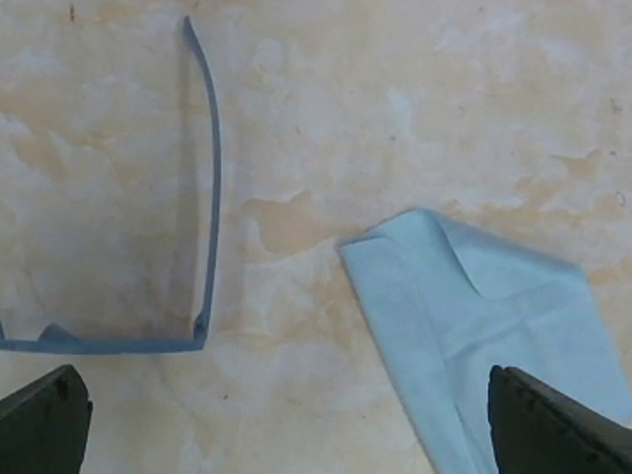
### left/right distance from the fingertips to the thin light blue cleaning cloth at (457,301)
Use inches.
3.1in to the right.

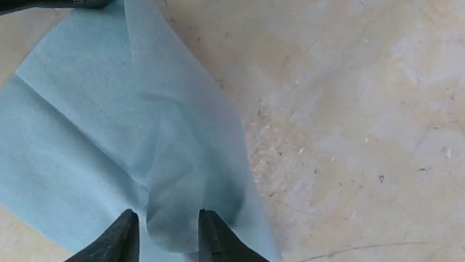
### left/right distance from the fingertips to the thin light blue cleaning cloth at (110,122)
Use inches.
0.9in to the left.

